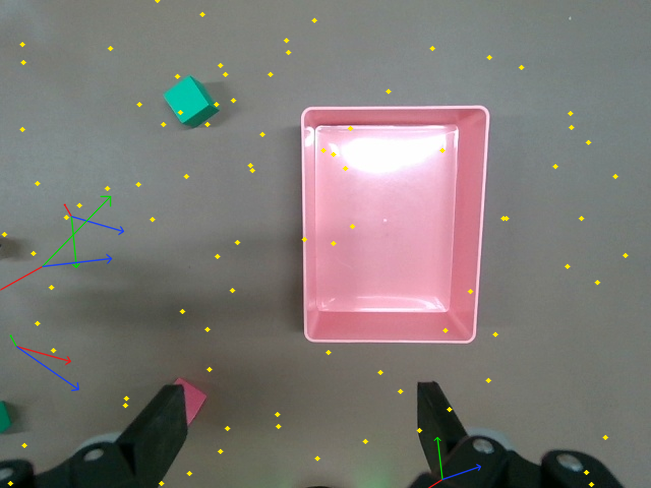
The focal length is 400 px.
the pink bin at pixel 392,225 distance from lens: 63.0 centimeters
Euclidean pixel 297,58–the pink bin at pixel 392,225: 29.3 centimeters
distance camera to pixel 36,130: 63.0 centimeters
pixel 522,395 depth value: 67.7 centimeters
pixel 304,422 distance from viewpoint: 70.7 centimeters
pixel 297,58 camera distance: 59.1 centimeters
